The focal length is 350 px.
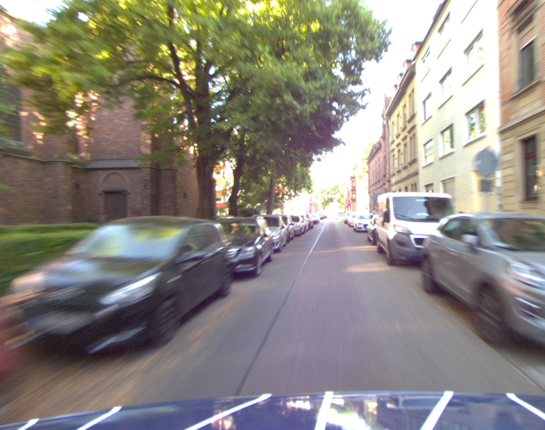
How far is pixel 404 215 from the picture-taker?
10647 mm

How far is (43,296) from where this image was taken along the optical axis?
430 cm

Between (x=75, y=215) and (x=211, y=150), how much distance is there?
590 inches

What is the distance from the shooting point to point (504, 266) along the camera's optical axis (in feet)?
12.1

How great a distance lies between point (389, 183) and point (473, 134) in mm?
21800

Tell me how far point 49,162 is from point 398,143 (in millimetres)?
26453

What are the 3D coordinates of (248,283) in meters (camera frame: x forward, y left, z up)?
(8.84, 0.50, -1.68)

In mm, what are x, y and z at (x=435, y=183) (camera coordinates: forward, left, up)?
(19381, -9649, 1837)

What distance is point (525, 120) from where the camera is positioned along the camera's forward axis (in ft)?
31.4

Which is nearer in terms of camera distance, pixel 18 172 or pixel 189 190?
pixel 18 172

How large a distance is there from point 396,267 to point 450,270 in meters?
5.28

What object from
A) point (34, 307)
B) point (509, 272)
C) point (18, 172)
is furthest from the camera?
point (18, 172)

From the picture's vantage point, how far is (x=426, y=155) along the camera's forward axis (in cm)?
2147

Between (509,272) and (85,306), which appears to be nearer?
(509,272)

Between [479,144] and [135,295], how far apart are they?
45.6 ft

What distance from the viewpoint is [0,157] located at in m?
20.9

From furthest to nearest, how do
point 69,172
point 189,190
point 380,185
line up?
point 380,185, point 189,190, point 69,172

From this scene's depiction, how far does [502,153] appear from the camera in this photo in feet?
36.9

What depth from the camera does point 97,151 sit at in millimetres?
29979

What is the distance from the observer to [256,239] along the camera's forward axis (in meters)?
9.63

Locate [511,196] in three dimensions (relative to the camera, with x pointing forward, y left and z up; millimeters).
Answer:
(10658, -8052, 617)

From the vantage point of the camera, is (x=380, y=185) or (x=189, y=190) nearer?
(x=189, y=190)

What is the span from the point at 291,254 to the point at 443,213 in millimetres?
6157
